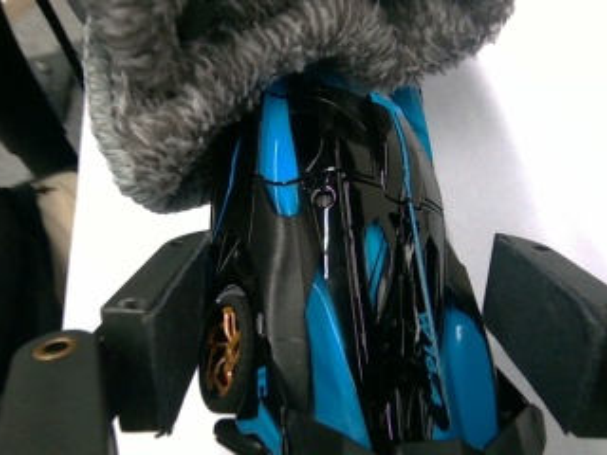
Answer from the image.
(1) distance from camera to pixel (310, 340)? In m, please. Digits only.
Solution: 0.066
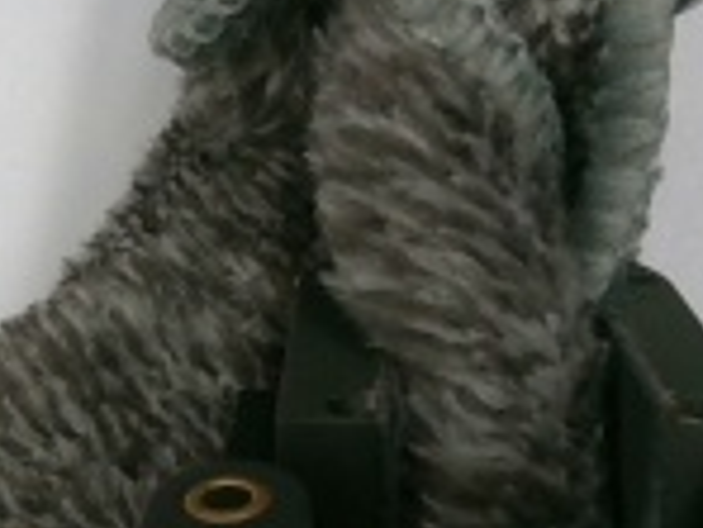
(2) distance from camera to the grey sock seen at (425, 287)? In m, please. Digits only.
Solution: 0.086
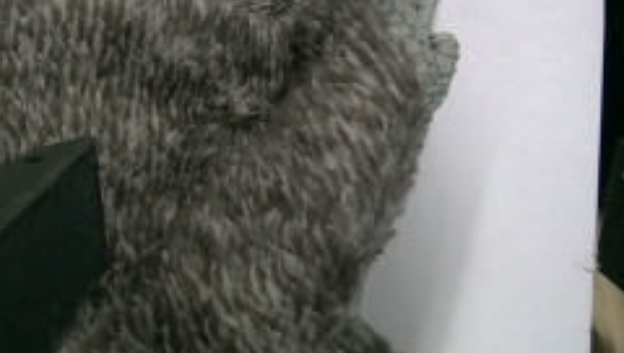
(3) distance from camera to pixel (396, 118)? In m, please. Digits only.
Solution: 0.102
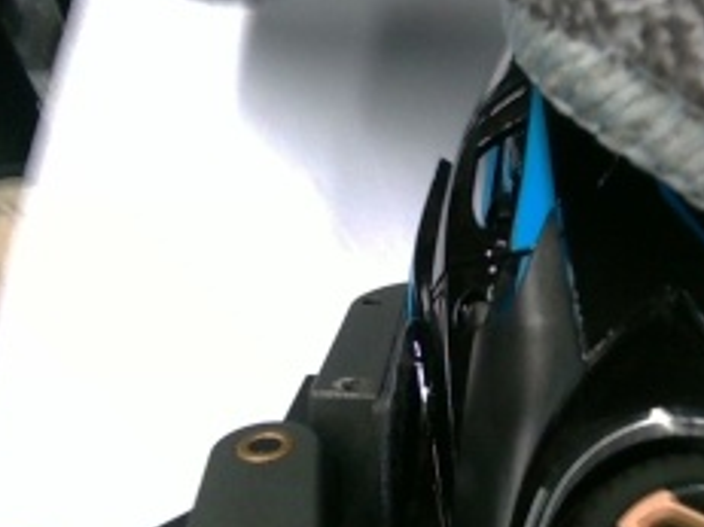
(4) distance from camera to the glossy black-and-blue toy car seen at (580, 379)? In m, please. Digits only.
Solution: 0.064
